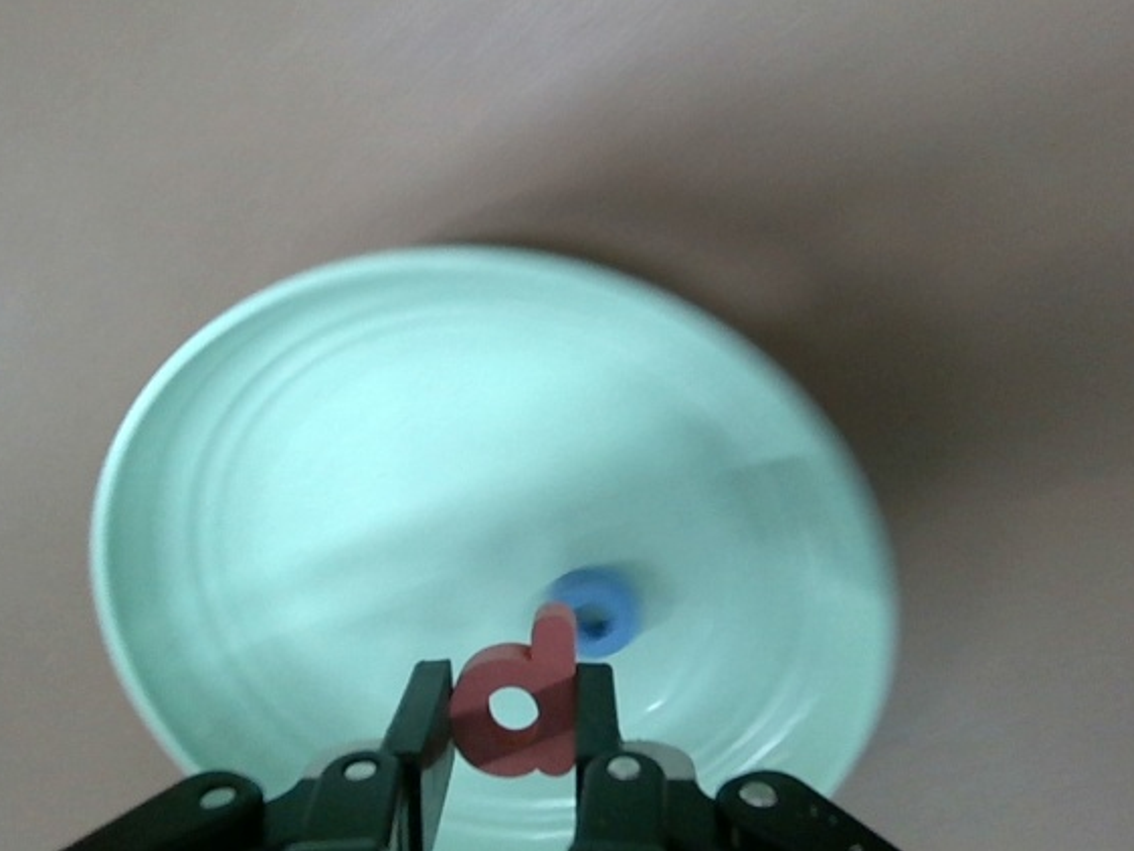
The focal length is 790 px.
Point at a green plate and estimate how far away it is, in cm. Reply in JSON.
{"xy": [354, 484], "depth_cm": 20.5}
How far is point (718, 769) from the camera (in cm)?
21.9
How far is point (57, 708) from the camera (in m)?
0.253
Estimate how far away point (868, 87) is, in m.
0.162
